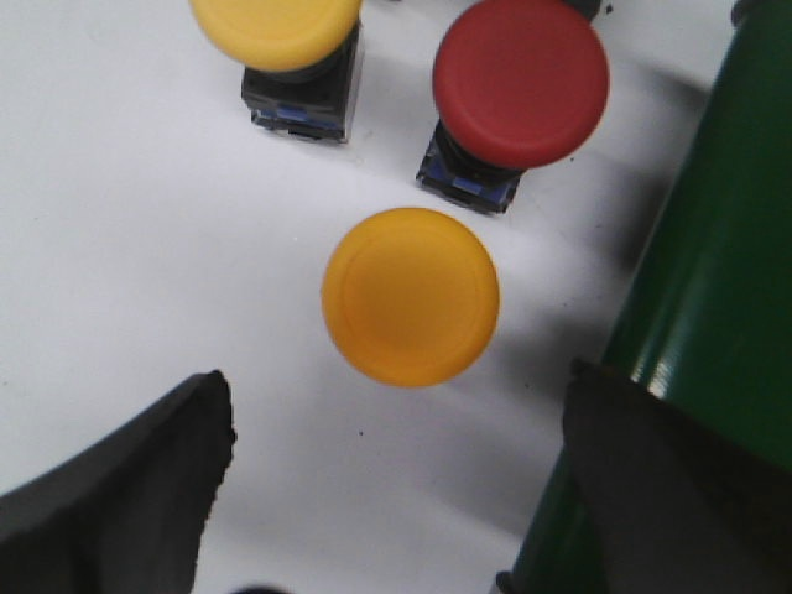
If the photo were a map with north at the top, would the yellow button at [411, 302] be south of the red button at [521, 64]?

Yes

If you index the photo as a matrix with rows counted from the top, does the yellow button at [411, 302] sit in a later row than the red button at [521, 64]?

Yes

